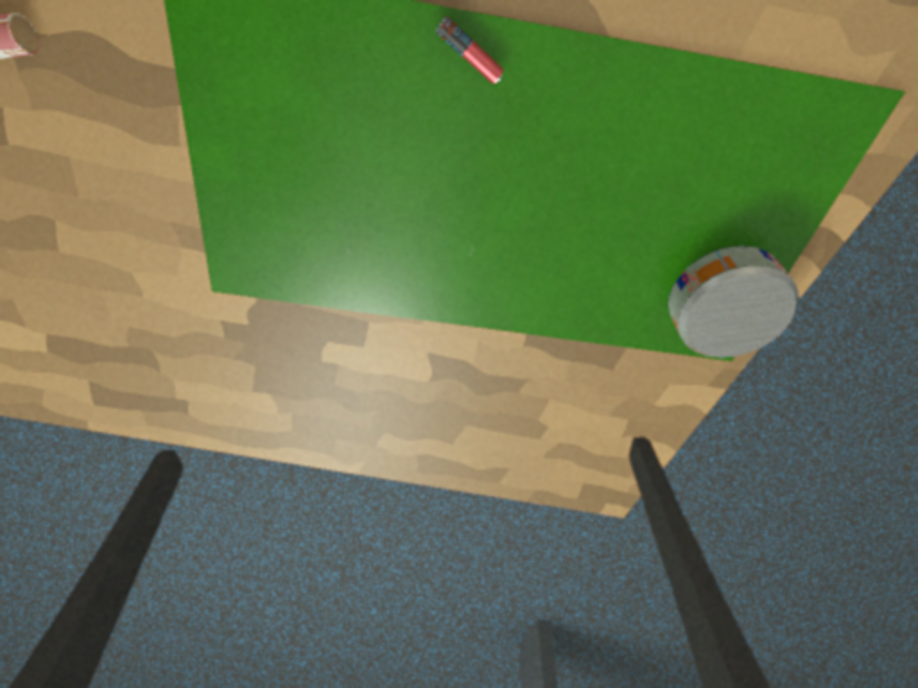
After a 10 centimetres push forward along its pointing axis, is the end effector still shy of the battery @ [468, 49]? yes
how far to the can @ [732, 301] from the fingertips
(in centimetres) Approximately 35.8 centimetres.
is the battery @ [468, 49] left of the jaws no
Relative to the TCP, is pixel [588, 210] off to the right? yes
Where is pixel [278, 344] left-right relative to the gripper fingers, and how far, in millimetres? It comes to 139 millimetres left.
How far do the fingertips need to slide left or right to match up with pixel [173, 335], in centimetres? Close to 22.9 centimetres left.
